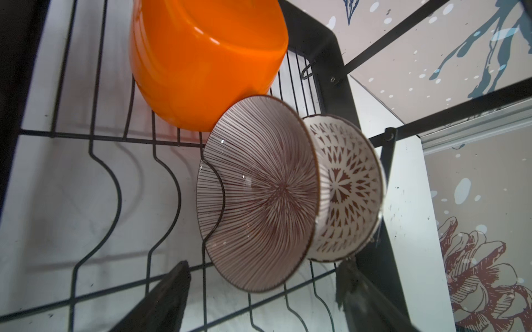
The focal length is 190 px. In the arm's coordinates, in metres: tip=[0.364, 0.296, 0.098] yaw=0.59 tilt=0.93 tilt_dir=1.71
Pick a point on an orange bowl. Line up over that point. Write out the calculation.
Orange bowl: pixel (207, 59)
Where the gripper would land: (230, 260)
Error right in the image ≈ -0.038 m
Error up in the image ≈ 0.106 m
Image right, in the arm's axes = (cos(yaw), sin(yaw)) = (cos(0.59), sin(0.59)) = (0.831, 0.556)
Image up, in the arm's axes = (-sin(yaw), cos(yaw)) = (-0.556, 0.831)
Move = error right · image right + error up · image up = -0.038 · (0.831, 0.556) + 0.106 · (-0.556, 0.831) = (-0.091, 0.067) m
New position = tip + move = (0.364, 0.296) + (-0.091, 0.067) = (0.273, 0.363) m
Length of the move = √((-0.091)² + 0.067²) = 0.113 m
Lined up to begin with (within 0.02 m)? 0.113 ≥ 0.02, so no
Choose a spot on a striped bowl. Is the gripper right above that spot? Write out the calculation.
Striped bowl: pixel (259, 192)
Where the gripper would land: (230, 260)
Error right in the image ≈ 0.023 m
Error up in the image ≈ 0.047 m
Image right, in the arm's axes = (cos(yaw), sin(yaw)) = (cos(0.59), sin(0.59)) = (0.831, 0.556)
Image up, in the arm's axes = (-sin(yaw), cos(yaw)) = (-0.556, 0.831)
Move = error right · image right + error up · image up = 0.023 · (0.831, 0.556) + 0.047 · (-0.556, 0.831) = (-0.007, 0.052) m
New position = tip + move = (0.364, 0.296) + (-0.007, 0.052) = (0.357, 0.348) m
Length of the move = √((-0.007)² + 0.052²) = 0.052 m
Lined up (within 0.02 m)? 0.052 ≥ 0.02, so no
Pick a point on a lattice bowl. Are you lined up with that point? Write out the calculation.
Lattice bowl: pixel (345, 187)
Where the gripper would land: (230, 260)
Error right in the image ≈ 0.073 m
Error up in the image ≈ 0.048 m
Image right, in the arm's axes = (cos(yaw), sin(yaw)) = (cos(0.59), sin(0.59)) = (0.831, 0.556)
Image up, in the arm's axes = (-sin(yaw), cos(yaw)) = (-0.556, 0.831)
Move = error right · image right + error up · image up = 0.073 · (0.831, 0.556) + 0.048 · (-0.556, 0.831) = (0.034, 0.080) m
New position = tip + move = (0.364, 0.296) + (0.034, 0.080) = (0.398, 0.376) m
Length of the move = √(0.034² + 0.080²) = 0.087 m
Lined up (within 0.02 m)? 0.087 ≥ 0.02, so no
